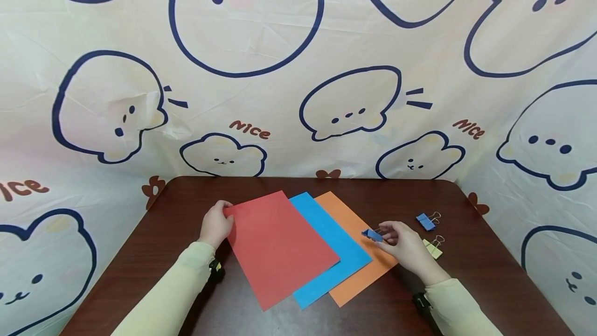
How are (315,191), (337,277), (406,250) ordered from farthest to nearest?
(315,191), (337,277), (406,250)

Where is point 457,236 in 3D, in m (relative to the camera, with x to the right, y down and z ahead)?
(0.417, 0.205, 0.605)

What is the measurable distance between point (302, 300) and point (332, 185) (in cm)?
39.1

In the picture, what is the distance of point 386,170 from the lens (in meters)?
0.742

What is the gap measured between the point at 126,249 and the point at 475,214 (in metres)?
0.955

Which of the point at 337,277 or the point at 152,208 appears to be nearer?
the point at 337,277

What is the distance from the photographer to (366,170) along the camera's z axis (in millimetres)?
747

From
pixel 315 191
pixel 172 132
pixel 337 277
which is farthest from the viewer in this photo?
pixel 315 191

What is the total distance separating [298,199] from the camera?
691 mm

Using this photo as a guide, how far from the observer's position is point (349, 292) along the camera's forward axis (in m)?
0.485

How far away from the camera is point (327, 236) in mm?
587

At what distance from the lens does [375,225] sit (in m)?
0.604

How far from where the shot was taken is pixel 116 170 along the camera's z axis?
513mm

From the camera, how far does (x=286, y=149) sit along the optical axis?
67.4cm

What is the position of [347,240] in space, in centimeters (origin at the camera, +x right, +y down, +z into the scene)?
(11.3, 21.1, 58.3)

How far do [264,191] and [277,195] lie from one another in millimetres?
73

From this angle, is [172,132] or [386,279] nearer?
[386,279]

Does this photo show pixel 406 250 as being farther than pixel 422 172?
No

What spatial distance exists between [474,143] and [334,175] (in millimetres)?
430

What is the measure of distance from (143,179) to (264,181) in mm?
348

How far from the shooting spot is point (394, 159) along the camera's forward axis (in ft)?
2.322

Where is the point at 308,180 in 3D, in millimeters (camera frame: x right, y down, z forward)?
(16, 48, 782)

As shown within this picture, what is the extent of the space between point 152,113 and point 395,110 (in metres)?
0.637
